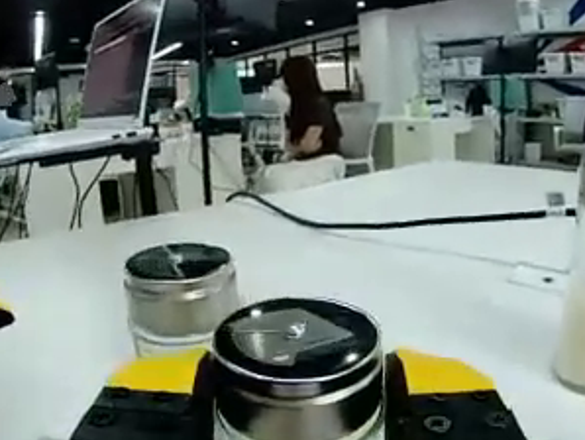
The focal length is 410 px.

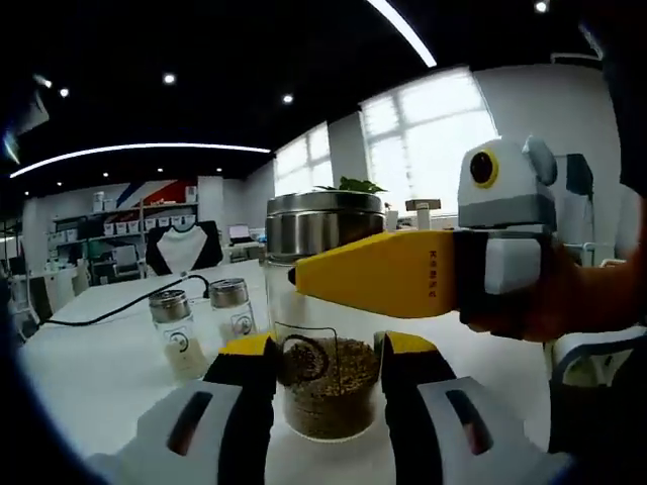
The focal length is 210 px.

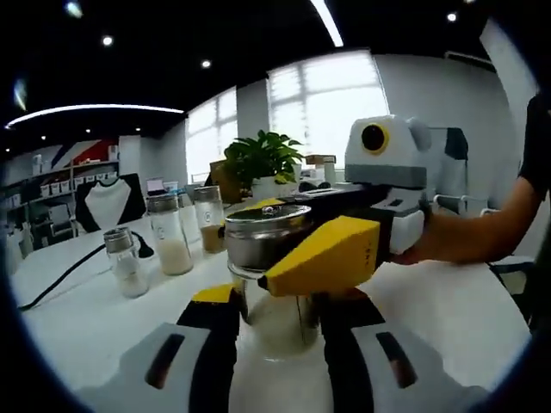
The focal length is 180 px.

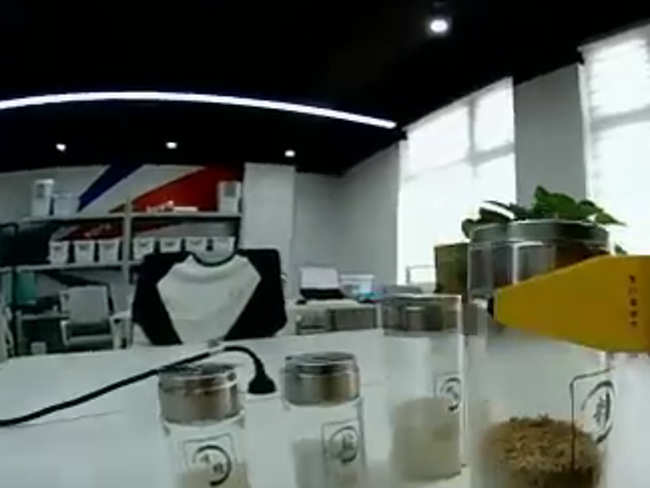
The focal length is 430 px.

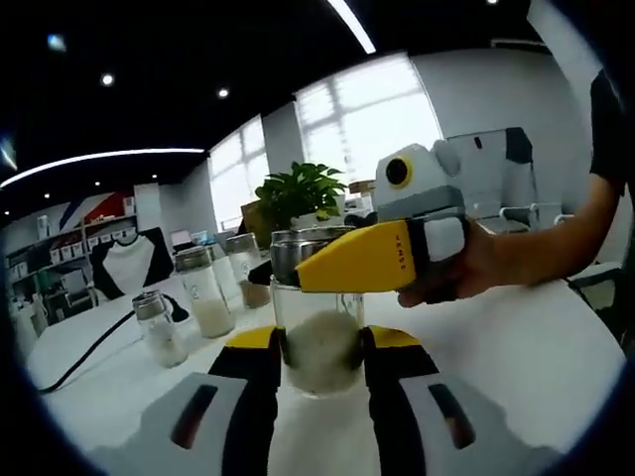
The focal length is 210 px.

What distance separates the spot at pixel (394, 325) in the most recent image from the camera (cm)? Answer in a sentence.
The spot at pixel (394, 325) in the most recent image lies at roughly 20.1 centimeters from the camera.
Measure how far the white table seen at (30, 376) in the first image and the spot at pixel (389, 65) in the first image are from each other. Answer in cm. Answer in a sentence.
The white table seen at (30, 376) in the first image and the spot at pixel (389, 65) in the first image sit about 562.5 centimeters from each other.
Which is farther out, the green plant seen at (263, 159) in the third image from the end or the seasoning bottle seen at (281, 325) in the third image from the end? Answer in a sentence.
Of the green plant seen at (263, 159) in the third image from the end and the seasoning bottle seen at (281, 325) in the third image from the end, the camera is farther from the green plant.
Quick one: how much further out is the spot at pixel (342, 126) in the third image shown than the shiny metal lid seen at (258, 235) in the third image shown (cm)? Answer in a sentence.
Depth-wise, the spot at pixel (342, 126) in the third image shown exceeds the shiny metal lid seen at (258, 235) in the third image shown by 203.1 centimeters.
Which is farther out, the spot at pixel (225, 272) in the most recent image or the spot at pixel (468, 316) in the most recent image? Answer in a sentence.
Between the spot at pixel (468, 316) in the most recent image and the spot at pixel (225, 272) in the most recent image, the one that lies farther from the camera is the spot at pixel (225, 272) in the most recent image.
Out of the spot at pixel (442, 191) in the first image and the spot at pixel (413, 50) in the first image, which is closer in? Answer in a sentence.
Comparing the spot at pixel (442, 191) in the first image with the spot at pixel (413, 50) in the first image, the nearer to the camera is the spot at pixel (442, 191) in the first image.
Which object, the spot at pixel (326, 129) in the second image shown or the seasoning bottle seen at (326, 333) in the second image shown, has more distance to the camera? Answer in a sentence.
Between the spot at pixel (326, 129) in the second image shown and the seasoning bottle seen at (326, 333) in the second image shown, the greater distance from the camera belongs to the spot at pixel (326, 129) in the second image shown.
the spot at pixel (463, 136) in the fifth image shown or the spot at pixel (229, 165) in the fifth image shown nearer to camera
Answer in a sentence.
Between the spot at pixel (463, 136) in the fifth image shown and the spot at pixel (229, 165) in the fifth image shown, the one more in the foreground is the spot at pixel (463, 136) in the fifth image shown.
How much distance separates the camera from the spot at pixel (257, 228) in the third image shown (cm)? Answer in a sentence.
Seen from the camera, the spot at pixel (257, 228) in the third image shown lies at a depth of 8.0 centimeters.
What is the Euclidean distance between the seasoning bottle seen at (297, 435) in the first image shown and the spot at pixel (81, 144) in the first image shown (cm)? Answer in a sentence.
The estimated distance from the spot at pixel (81, 144) in the first image shown to the seasoning bottle seen at (297, 435) in the first image shown is 54.9 centimeters.
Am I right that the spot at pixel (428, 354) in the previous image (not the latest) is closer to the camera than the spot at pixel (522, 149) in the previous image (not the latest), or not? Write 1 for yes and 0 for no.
1
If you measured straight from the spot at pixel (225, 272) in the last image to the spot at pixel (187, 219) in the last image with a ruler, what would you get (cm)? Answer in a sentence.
The distance of the spot at pixel (225, 272) in the last image from the spot at pixel (187, 219) in the last image is about 496.7 centimeters.
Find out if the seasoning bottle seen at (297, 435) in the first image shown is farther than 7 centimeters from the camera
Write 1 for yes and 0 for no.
1
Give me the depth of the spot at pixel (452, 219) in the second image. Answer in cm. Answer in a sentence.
Measured from the camera, the spot at pixel (452, 219) in the second image is 194.7 centimeters away.
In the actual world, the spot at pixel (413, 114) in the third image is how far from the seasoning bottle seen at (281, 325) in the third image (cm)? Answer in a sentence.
As the crow flies, the spot at pixel (413, 114) in the third image to the seasoning bottle seen at (281, 325) in the third image is 244.9 centimeters.
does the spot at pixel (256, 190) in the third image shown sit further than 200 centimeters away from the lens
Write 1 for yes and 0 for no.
0
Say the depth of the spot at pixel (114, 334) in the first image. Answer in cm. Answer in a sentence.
The estimated depth of the spot at pixel (114, 334) in the first image from the camera is 26.4 centimeters.
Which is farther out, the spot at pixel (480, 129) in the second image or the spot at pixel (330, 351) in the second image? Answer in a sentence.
Of the two, the spot at pixel (480, 129) in the second image and the spot at pixel (330, 351) in the second image, the farther is the spot at pixel (480, 129) in the second image.
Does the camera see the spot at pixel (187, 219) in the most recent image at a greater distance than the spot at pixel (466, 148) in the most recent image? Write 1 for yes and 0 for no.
1
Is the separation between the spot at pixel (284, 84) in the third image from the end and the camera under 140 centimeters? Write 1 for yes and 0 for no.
0
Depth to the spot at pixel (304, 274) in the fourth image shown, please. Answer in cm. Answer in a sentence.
Along the camera's viewing axis, the spot at pixel (304, 274) in the fourth image shown is 336.8 centimeters out.
